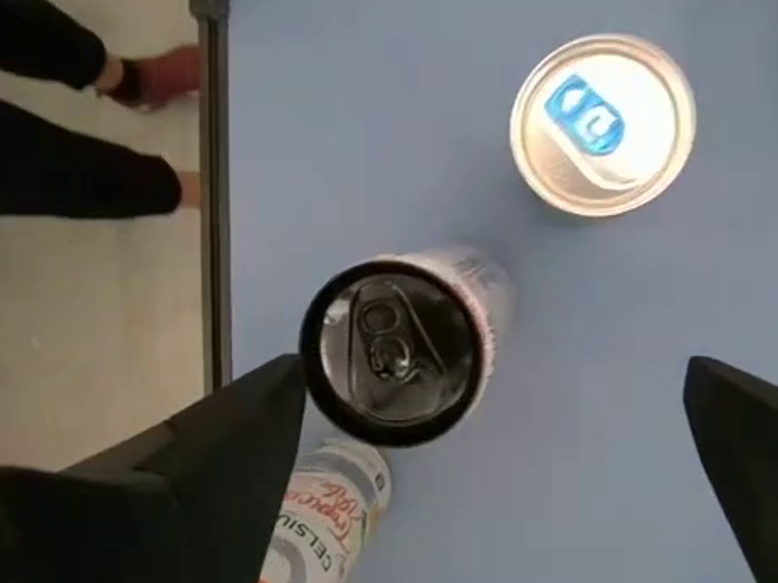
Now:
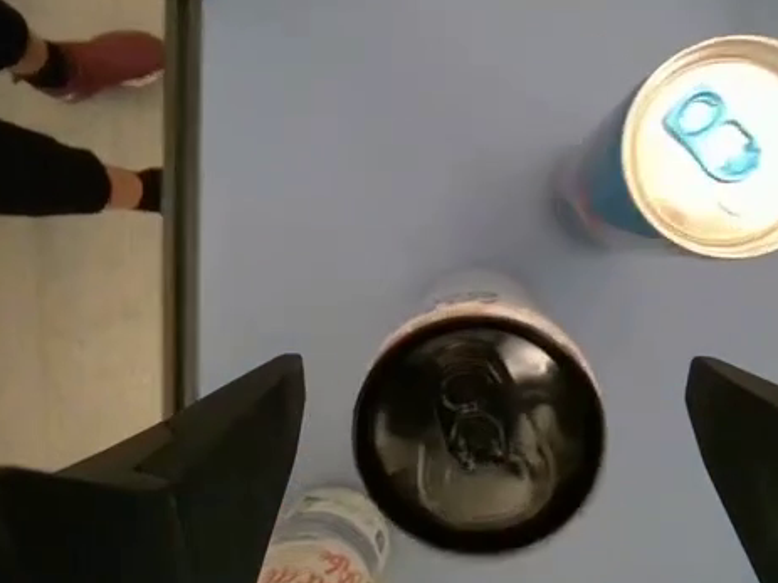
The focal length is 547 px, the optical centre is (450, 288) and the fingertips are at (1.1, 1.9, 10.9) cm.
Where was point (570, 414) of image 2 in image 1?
[461, 333]
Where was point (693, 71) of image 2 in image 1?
[570, 65]
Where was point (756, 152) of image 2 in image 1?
[622, 126]
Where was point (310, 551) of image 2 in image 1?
[313, 480]
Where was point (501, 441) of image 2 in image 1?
[407, 356]
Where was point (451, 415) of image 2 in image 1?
[370, 339]
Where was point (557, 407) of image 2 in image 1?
[451, 328]
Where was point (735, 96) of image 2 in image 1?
[601, 83]
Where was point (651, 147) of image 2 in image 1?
[537, 130]
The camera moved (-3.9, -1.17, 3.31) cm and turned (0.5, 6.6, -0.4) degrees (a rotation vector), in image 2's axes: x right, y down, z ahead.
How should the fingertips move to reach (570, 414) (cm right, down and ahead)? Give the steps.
Same point in image 1: (461, 333)
Lens distortion: small
With the camera's turn undone = (461, 333) rotated by (-0.5, -6.6, 0.4) degrees = (397, 338)
Parallax in x = 397 - 570 = -173 px
Pixels from centre = 397 - 450 = -53 px
Depth = (focal length · move right - pixels from centre · move ahead) / parallax = (547 · (-3.9) - (-53) · 3.31) / (-173) = (-2133.3 - (-175.43)) / (-173) = -1957.87 / (-173) = 11.3 cm
Right of the camera = (x - centre x) · depth / focal length = (570 - 450) · 11.3 / 547 = 2.5 cm
Down from the camera = (y - centre y) · depth / focal length = (414 - 288) · 11.3 / 547 = 2.6 cm
Offset = (right, down, depth) - fingertips = (2.5, 2.6, 11.3) - (1.1, 1.9, 10.9) = (1.4, 0.7, 0.4) cm
Between the fingers? yes
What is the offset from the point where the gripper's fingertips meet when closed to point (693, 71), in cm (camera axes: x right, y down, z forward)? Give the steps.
Same point in image 1: (570, 65)
Lens distortion: small
With the camera's turn undone = (570, 65) rotated by (-0.5, -6.6, 0.4) degrees = (506, 75)
Parallax in x = 506 - 693 = -187 px
Pixels from centre = 506 - 450 = 56 px
Depth = (focal length · move right - pixels from centre · move ahead) / parallax = (547 · (-3.9) - 56 · 3.31) / (-187) = (-2133.3 - 185.36) / (-187) = -2318.66 / (-187) = 12.4 cm
Right of the camera = (x - centre x) · depth / focal length = (693 - 450) · 12.4 / 547 = 5.5 cm
Down from the camera = (y - centre y) · depth / focal length = (71 - 288) · 12.4 / 547 = -4.9 cm
Offset = (right, down, depth) - fingertips = (5.5, -4.9, 12.4) - (1.1, 1.9, 10.9) = (4.4, -6.8, 1.5) cm
Between the fingers? no
